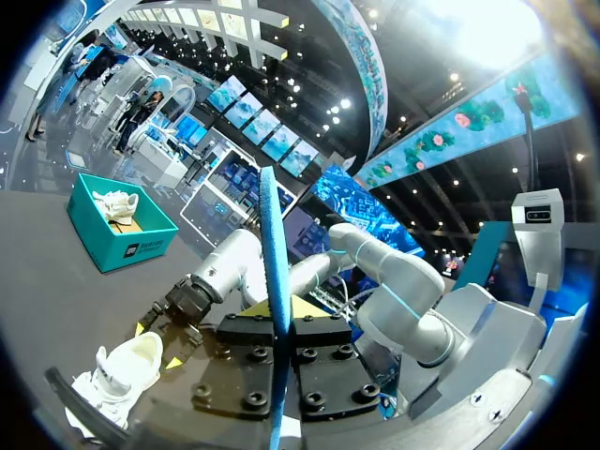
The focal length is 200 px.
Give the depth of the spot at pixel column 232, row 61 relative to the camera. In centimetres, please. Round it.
500

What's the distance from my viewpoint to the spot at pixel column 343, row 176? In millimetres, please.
2307

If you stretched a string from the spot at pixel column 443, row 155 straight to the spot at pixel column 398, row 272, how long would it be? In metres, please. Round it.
4.67

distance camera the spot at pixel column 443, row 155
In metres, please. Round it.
3.32

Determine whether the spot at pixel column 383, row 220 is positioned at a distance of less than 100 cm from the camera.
no

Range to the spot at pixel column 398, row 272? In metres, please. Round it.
0.34

